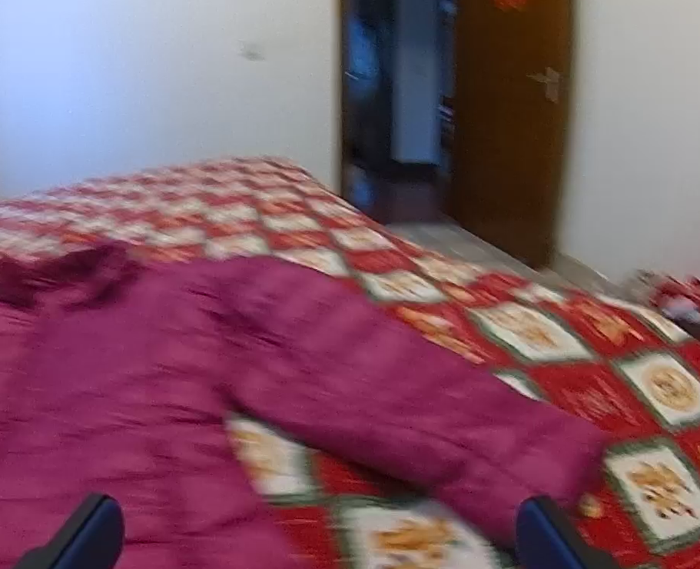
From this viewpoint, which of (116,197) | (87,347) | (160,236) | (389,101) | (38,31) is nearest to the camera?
(87,347)

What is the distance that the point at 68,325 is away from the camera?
0.385m

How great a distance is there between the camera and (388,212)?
118.00 inches

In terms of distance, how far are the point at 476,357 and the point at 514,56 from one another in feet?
6.975

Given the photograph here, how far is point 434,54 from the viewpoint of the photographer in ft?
11.935

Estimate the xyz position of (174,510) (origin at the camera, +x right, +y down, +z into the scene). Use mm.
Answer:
(-85, 108, 200)

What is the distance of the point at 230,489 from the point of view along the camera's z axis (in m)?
0.220

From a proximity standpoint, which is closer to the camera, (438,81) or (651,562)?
(651,562)

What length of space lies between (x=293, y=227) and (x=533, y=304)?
38.1 centimetres

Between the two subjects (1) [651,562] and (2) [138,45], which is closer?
(1) [651,562]

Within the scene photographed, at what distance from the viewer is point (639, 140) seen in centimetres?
151.2

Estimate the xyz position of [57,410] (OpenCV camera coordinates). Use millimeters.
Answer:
(-194, 77, 262)

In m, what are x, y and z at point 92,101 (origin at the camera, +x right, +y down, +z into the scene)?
(-1.110, -0.868, 1.785)

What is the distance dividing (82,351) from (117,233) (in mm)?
447

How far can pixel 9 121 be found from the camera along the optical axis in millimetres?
1651

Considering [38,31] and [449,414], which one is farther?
[38,31]

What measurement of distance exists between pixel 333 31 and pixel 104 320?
2.101 metres

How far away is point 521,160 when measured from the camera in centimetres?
212.0

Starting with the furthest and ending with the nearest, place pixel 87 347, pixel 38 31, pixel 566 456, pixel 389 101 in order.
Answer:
pixel 389 101
pixel 38 31
pixel 87 347
pixel 566 456

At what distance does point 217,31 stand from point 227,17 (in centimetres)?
8.1

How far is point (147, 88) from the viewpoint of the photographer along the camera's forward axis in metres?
1.859

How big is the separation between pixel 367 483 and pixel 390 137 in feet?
12.406

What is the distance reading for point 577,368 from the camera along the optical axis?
1.145 ft
